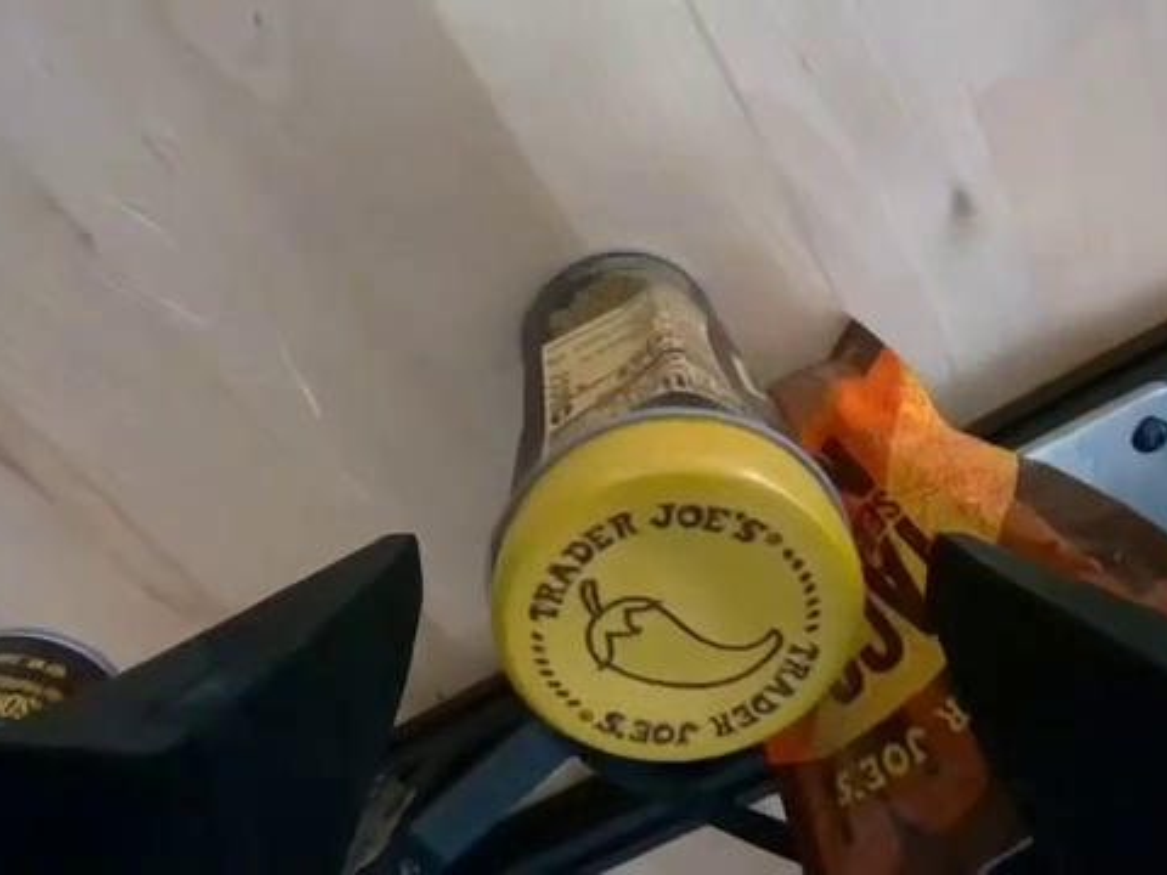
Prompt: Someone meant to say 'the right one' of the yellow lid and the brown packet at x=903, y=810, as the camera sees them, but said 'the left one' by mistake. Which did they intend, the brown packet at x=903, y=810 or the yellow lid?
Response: the brown packet

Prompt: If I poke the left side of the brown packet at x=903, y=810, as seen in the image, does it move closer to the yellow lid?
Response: no

